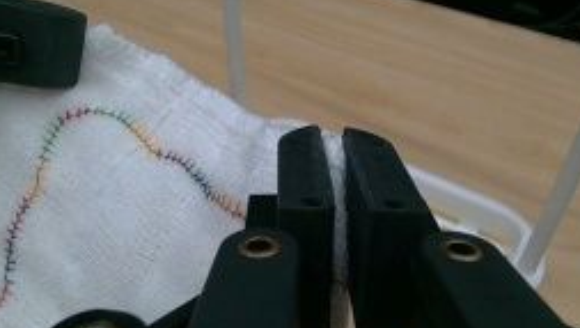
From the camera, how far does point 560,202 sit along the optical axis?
7.15 inches

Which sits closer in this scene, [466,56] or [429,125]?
[429,125]

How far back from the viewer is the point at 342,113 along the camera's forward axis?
0.339 m

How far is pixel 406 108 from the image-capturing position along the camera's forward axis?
0.344 metres

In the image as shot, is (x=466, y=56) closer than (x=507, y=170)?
No

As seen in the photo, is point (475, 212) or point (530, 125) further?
point (530, 125)

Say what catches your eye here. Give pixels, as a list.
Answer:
- coloured stitching (17,221)

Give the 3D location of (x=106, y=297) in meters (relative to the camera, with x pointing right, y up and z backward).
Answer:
(-0.036, -0.026, -0.099)

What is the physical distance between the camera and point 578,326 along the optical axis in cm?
21.9

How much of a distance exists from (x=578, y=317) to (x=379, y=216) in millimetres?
200

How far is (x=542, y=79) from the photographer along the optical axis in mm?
374

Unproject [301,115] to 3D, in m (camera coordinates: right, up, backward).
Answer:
(0.008, 0.033, -0.336)

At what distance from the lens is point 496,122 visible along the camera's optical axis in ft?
1.090

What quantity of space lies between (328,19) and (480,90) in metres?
0.155

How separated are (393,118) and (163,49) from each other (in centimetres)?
19.6

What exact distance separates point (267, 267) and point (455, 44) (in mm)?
396

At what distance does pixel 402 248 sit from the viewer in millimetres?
73

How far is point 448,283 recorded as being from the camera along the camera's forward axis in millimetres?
61
